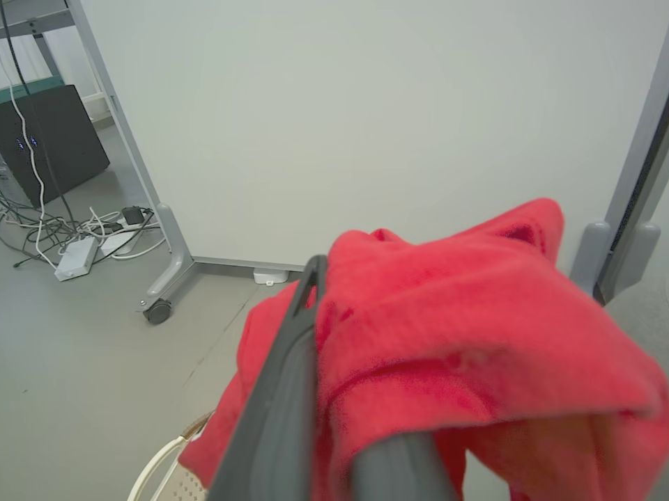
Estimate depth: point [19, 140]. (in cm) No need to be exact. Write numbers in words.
one hundred forty-two centimetres
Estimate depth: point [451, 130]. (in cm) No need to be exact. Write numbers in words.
fifty-eight centimetres
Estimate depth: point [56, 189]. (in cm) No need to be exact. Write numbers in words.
one hundred sixty-one centimetres
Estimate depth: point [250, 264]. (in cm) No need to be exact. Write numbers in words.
ninety-one centimetres
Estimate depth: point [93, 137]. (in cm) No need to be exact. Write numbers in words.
one hundred eighty-nine centimetres
